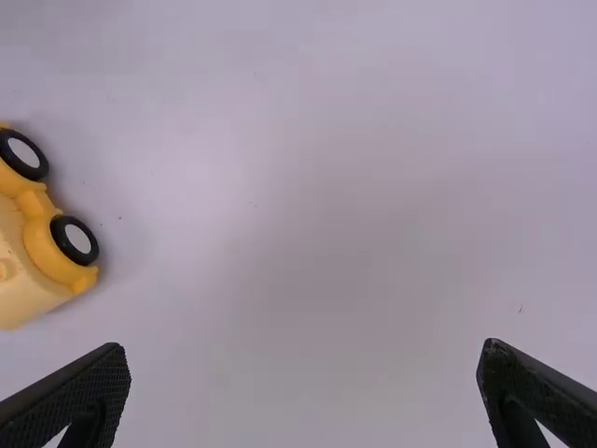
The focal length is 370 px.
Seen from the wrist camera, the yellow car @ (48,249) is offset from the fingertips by 11.3 centimeters left.
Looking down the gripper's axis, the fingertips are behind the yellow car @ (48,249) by 7.1 centimeters.
